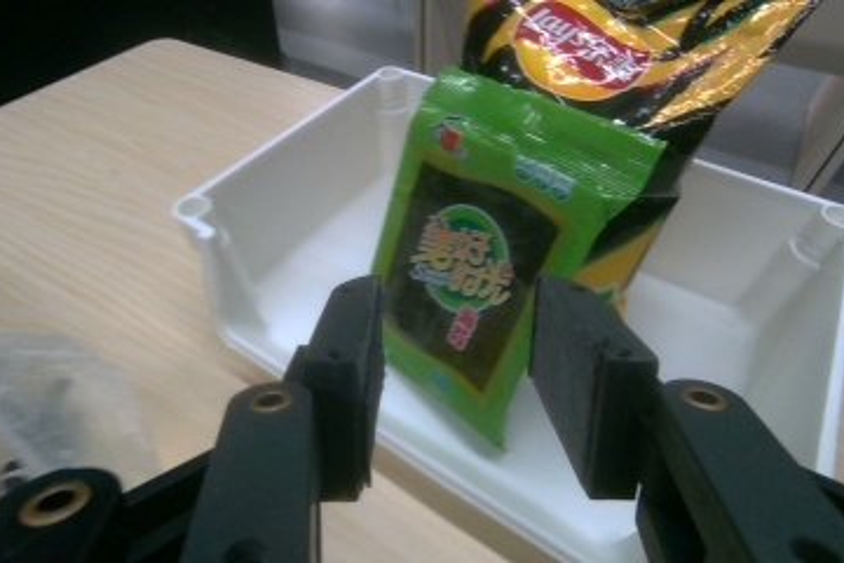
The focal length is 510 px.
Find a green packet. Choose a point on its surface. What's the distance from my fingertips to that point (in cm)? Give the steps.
Where the fingertips would meet: pixel (452, 312), depth ≈ 11.2 cm
Green packet: pixel (521, 170), depth ≈ 20.7 cm
Forward = object depth - fingertip depth = 20.7 - 11.2 = 9.5 cm
Right of the fingertips ≈ 3.6 cm
Down from the fingertips ≈ -5.2 cm
Distance = √(forward² + right² + down²) = √(9.5² + 3.6² + (-5.2)²) = 11.4 cm
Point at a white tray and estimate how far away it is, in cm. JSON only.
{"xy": [742, 292], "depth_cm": 30.1}
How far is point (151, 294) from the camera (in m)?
0.33
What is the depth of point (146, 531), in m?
0.06
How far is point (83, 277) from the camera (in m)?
0.34
